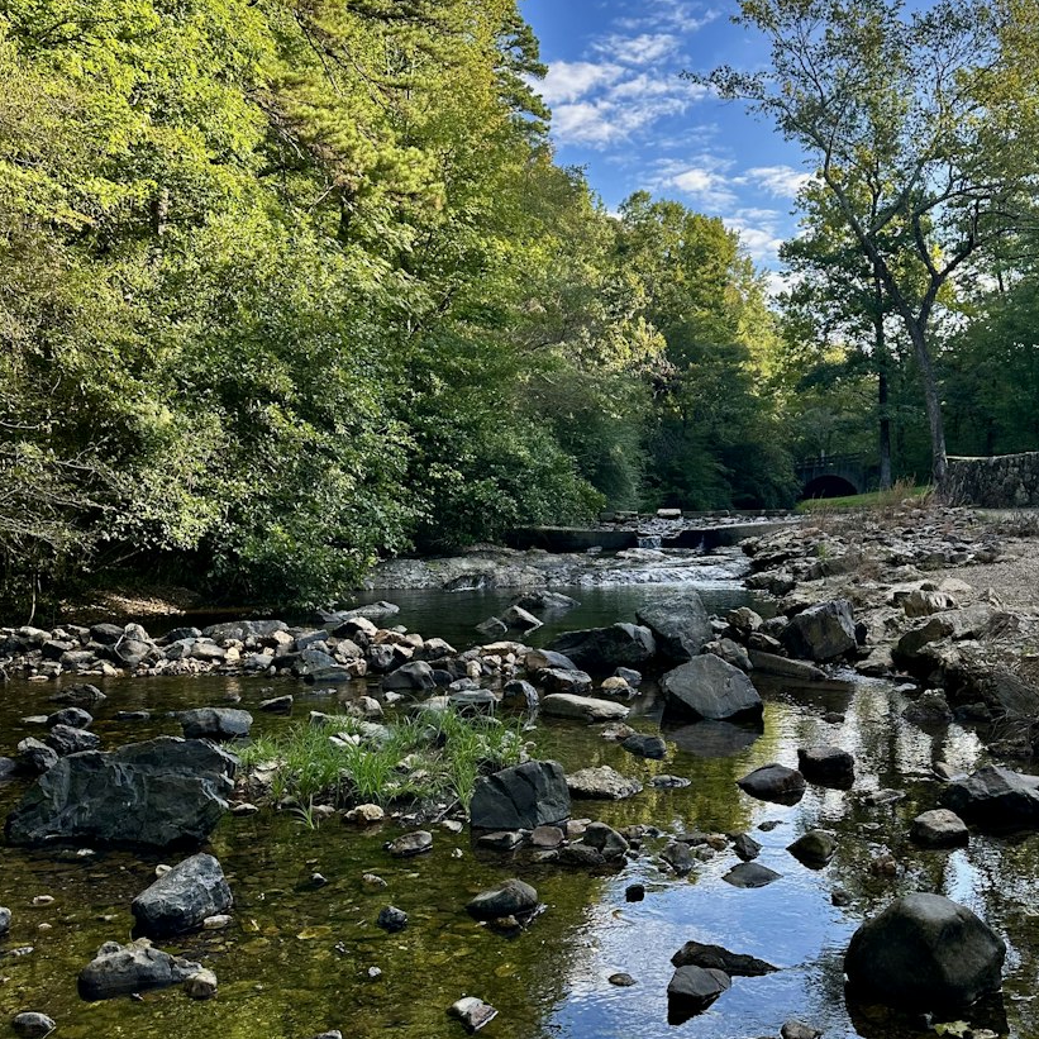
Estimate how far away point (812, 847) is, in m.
5.12
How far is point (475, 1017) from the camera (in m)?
3.45
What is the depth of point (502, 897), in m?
4.31
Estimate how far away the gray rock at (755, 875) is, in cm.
475.4
